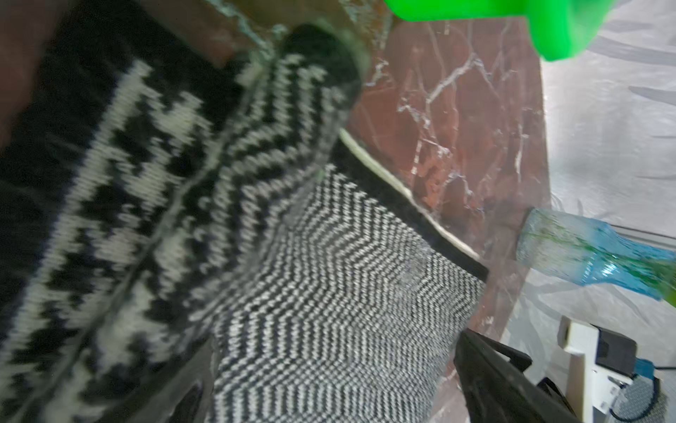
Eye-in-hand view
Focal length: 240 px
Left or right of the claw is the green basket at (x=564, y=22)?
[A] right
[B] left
[A]
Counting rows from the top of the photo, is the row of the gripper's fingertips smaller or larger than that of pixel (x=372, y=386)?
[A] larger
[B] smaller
[B]
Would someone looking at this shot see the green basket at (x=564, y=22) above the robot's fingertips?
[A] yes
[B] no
[A]
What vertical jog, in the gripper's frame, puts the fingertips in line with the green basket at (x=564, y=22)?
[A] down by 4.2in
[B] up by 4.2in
[B]
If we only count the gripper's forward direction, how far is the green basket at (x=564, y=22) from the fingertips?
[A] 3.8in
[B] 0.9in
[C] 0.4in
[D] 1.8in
[D]
